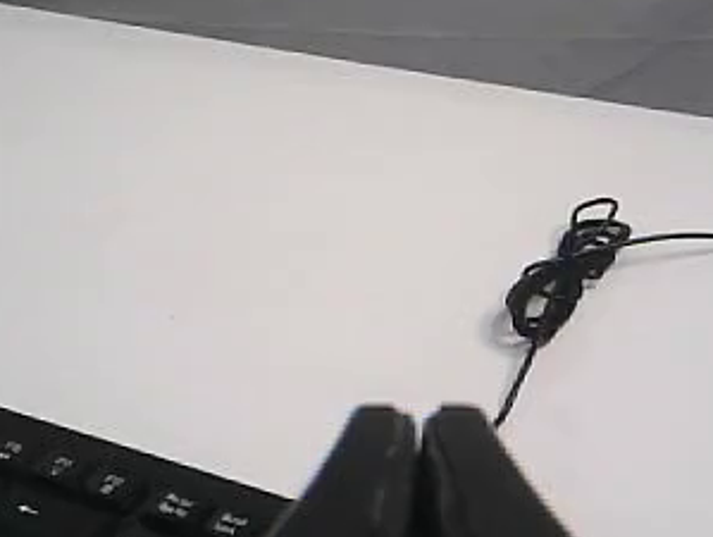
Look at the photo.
What's the range from the camera to the spot at (46,449)?
[A] 38.4 centimetres
[B] 178.5 centimetres
[C] 82.8 centimetres
[D] 384.8 centimetres
Answer: [A]
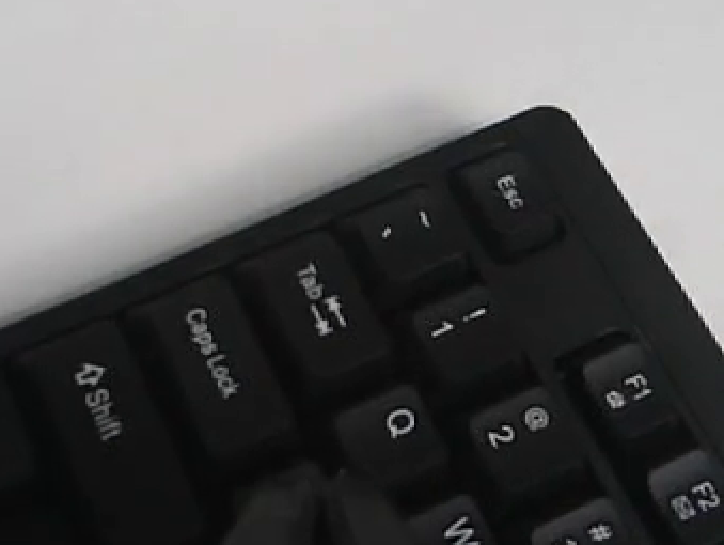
What's the range from the camera to the keyboard @ (159,375)?
[A] 3.5 centimetres
[B] 7.5 centimetres
[C] 16.2 centimetres
Answer: [C]
